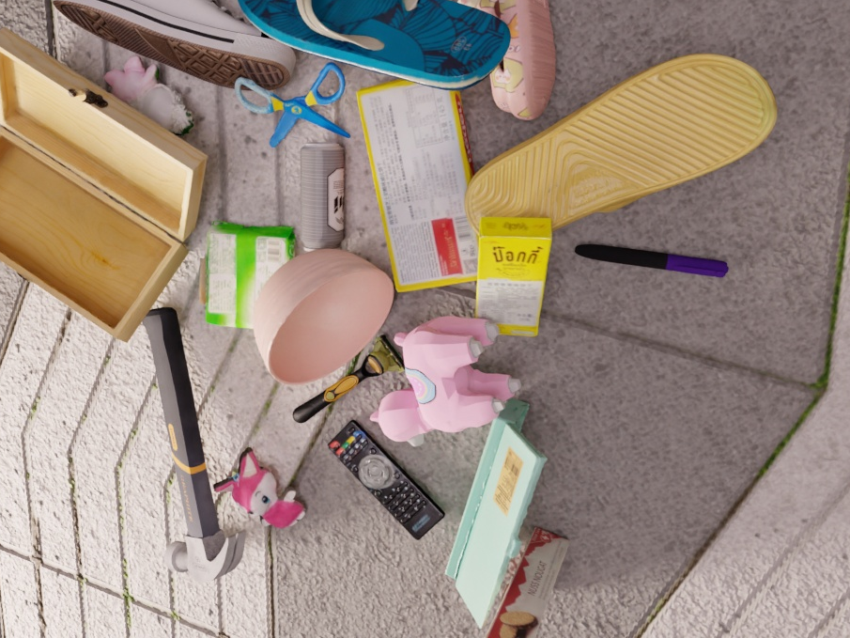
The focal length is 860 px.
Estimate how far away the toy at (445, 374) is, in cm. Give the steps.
Edge pixels: (385, 395), (514, 395)
True size: about 12.7 cm
Size in the image = 514 - 385 = 129 px
Depth = focal length * true size / size in the image = 860 * 12.7 / 129 = 84.7 cm
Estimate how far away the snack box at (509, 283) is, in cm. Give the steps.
Edge pixels: (515, 217), (511, 335)
True size: about 10.8 cm
Size in the image = sqrt((515 - 511)^2 + (335 - 217)^2) = 118 px
Depth = focal length * true size / size in the image = 860 * 10.8 / 118 = 78.7 cm
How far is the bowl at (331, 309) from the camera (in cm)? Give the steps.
Edge pixels: (251, 312), (389, 312)
True size: about 13.7 cm
Size in the image = 389 - 251 = 138 px
Depth = focal length * true size / size in the image = 860 * 13.7 / 138 = 85.4 cm
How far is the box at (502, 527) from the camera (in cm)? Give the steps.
Edge pixels: (528, 404), (468, 608)
True size: about 20.6 cm
Size in the image = sqrt((528 - 468)^2 + (608 - 404)^2) = 213 px
Depth = focal length * true size / size in the image = 860 * 20.6 / 213 = 83.2 cm
